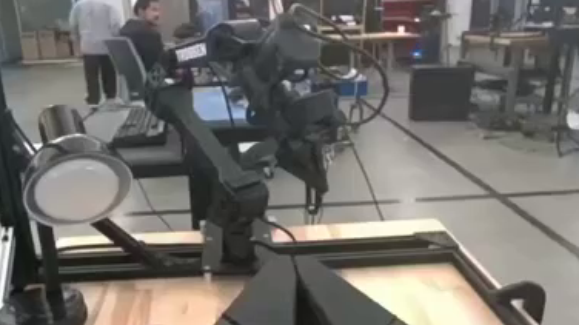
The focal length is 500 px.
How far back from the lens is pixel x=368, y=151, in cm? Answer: approximately 436.1 centimetres
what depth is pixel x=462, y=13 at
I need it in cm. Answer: approximately 461.3 centimetres
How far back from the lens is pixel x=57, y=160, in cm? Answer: approximately 55.4 centimetres
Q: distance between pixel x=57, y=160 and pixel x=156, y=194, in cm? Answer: approximately 256.7 centimetres
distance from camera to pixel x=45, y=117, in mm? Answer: approximately 625 millimetres
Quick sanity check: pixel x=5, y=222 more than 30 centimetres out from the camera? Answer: yes
